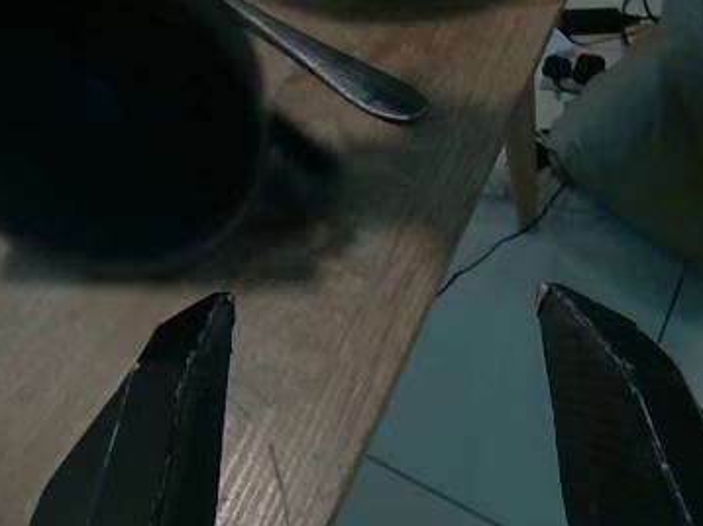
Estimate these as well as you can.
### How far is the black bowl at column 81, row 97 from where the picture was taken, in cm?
It's roughly 20.4 centimeters from the lens.

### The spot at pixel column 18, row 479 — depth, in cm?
The depth is 19.1 centimeters.

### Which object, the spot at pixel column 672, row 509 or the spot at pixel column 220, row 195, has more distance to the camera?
The spot at pixel column 220, row 195, by depth.

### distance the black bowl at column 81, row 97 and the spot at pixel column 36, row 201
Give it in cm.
Close to 3.5 centimeters.

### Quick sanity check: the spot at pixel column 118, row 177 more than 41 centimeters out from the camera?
no

